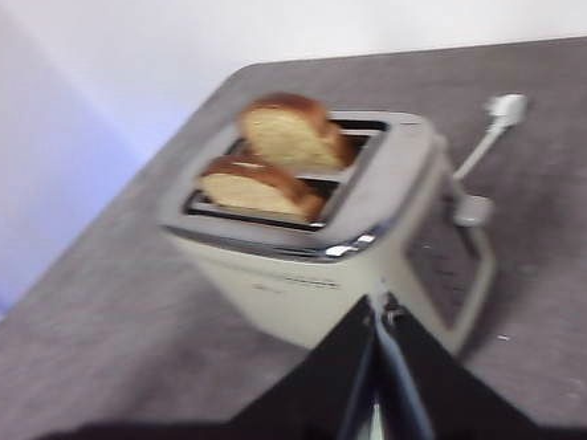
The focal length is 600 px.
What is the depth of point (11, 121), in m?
1.367
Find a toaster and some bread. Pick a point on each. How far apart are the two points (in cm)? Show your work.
Toaster: at (399, 225), depth ~ 41.7 cm
Bread: at (290, 130), depth ~ 49.8 cm
Gap across the image ~ 11.6 cm
Depth gap = 49.8 - 41.7 = 8.1 cm
Straight-line distance = sqrt(gap across the image**2 + depth gap**2) = sqrt(11.6**2 + 8.1**2) = 14.1 cm
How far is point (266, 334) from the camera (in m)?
0.628
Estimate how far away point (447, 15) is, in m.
0.864
